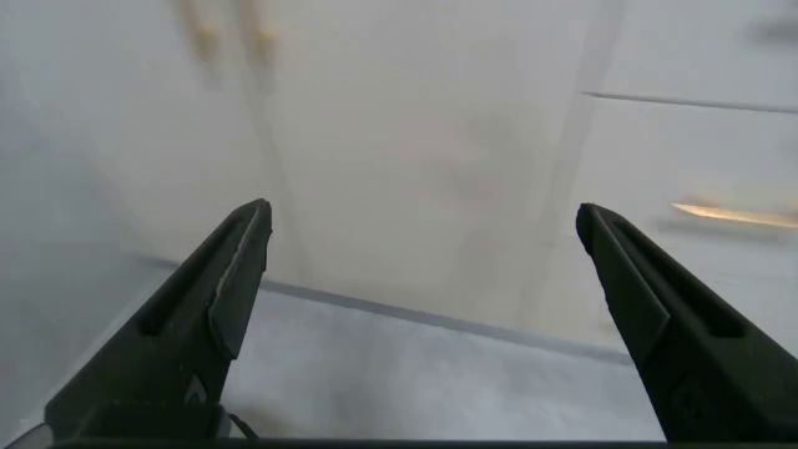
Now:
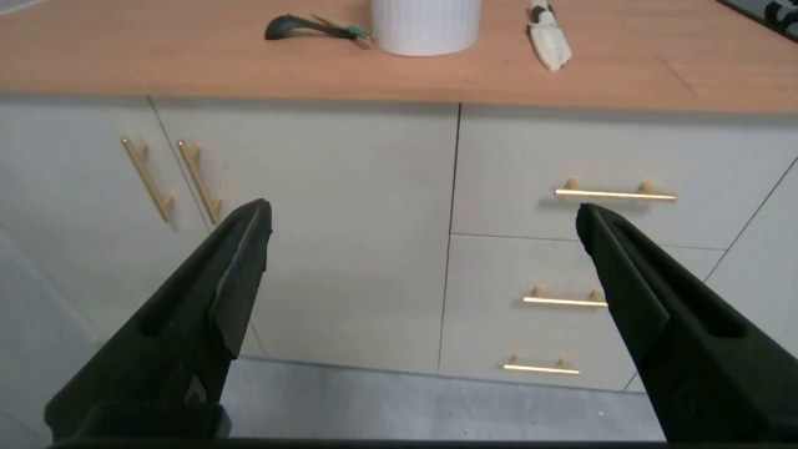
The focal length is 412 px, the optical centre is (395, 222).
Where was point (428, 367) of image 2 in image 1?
[506, 318]
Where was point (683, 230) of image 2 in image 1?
out of view
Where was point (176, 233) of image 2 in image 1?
[214, 89]
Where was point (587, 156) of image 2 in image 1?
out of view
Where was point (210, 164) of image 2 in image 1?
out of view
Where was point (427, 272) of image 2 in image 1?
[536, 162]
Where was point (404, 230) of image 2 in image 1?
[518, 84]
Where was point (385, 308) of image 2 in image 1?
[467, 221]
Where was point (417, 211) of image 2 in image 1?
[543, 48]
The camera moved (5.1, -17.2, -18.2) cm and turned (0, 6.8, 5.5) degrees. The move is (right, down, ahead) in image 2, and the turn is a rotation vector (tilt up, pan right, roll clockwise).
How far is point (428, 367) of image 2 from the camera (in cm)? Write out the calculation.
Same point in image 1: (506, 318)
Lens distortion: small
Corrected for the turn = (506, 318) rotated by (0, -6.8, -5.5) degrees = (463, 307)
Parallax in y = 307 - 367 = -60 px
Pixels from centre = 307 - 222 = 85 px
Depth = (focal length · move down - pixels from centre · move ahead) / parallax = (412 · (-17.2) - 85 · (-18.2)) / (-60) = (-7086.4 - (-1547)) / (-60) = -5539.4 / (-60) = 92.3 cm
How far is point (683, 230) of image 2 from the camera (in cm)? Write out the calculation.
Same point in image 1: out of view, so can't triangulate
Depth by eye ≈ 60.0 cm
